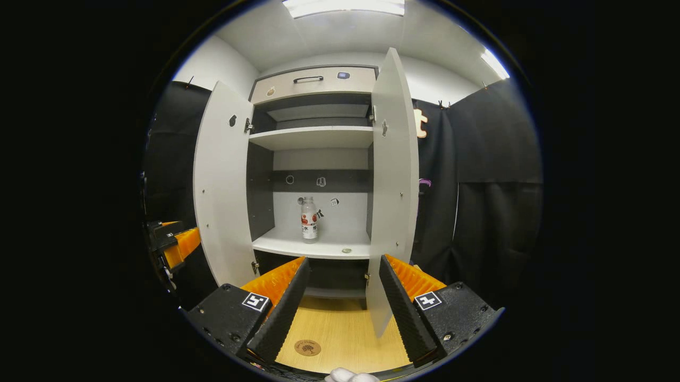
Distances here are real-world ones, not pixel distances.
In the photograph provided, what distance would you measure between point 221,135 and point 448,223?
1.463 meters

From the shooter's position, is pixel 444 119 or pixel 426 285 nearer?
pixel 426 285

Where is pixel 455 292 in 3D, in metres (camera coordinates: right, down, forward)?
(0.071, 0.063, 0.061)

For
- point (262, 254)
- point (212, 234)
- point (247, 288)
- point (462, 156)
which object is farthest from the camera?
point (462, 156)

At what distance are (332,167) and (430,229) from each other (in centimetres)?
88.2

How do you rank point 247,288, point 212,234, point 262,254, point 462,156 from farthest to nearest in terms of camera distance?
1. point 462,156
2. point 262,254
3. point 212,234
4. point 247,288

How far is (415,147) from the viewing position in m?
0.219

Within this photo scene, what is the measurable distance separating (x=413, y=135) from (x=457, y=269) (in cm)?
134.2

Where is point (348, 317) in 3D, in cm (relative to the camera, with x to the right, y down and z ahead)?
(3.4, 53.1, 48.8)

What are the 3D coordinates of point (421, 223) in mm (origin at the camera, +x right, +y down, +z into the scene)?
(582, 163, 1049)

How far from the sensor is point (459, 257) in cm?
93.4

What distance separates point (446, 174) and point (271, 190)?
1171 millimetres

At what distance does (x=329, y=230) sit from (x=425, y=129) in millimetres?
1046

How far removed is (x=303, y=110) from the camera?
1.969ft

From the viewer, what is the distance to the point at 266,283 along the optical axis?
0.094 meters

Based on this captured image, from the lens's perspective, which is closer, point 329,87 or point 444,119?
point 329,87

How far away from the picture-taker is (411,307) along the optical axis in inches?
2.57

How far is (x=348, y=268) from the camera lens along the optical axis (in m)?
0.732

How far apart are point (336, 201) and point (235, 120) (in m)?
0.619

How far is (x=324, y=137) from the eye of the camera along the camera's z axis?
1.792ft

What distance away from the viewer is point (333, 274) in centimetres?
69.3

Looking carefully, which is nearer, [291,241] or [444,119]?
[291,241]

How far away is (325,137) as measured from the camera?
21.25 inches
